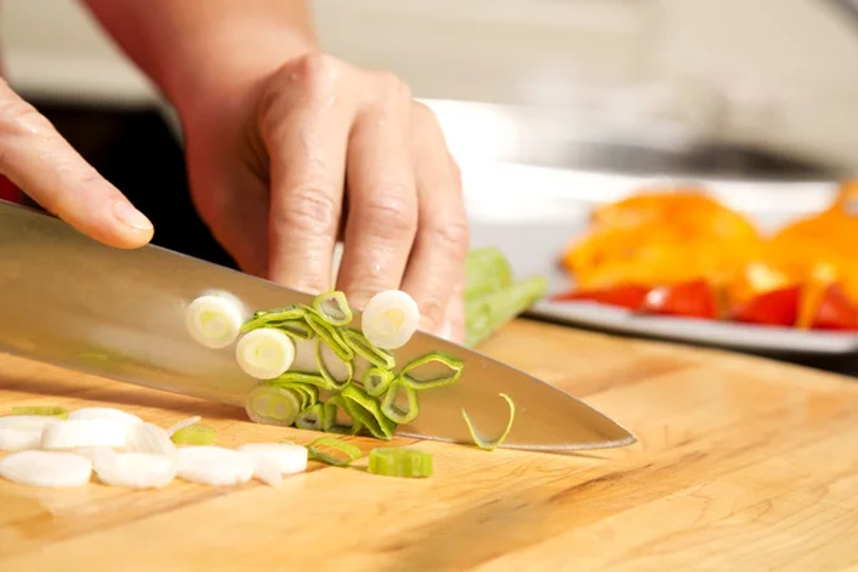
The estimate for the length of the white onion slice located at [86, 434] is 2cm.
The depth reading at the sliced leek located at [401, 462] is 41cm.
